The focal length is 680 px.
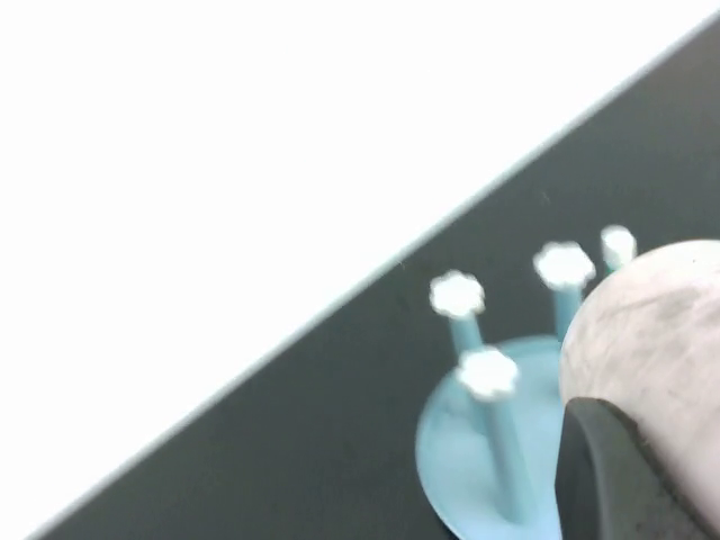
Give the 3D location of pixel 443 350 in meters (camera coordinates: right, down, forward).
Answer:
(0.072, 0.066, 0.611)

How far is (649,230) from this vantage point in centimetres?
67.1

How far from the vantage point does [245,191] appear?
0.568m

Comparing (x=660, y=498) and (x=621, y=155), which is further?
(x=621, y=155)

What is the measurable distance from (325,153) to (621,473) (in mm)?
540

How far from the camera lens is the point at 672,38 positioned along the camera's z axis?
36.08 inches

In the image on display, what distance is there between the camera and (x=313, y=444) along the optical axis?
56.4 cm

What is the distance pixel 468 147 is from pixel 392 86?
135 mm

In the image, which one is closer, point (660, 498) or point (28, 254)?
point (660, 498)

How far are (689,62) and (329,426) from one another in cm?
70.4

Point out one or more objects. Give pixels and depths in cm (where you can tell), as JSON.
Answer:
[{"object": "stand", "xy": [473, 451], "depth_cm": 51.5}, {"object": "cup", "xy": [653, 326]}]

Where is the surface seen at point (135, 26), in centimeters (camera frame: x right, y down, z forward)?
(-15.3, -16.9, 46.6)

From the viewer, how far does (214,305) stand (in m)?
0.591

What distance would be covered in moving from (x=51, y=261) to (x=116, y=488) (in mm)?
212

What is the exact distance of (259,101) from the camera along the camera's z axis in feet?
1.790

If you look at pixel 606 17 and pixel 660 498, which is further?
pixel 606 17

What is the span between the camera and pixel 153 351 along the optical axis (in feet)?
1.865

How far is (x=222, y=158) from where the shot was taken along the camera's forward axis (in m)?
0.542
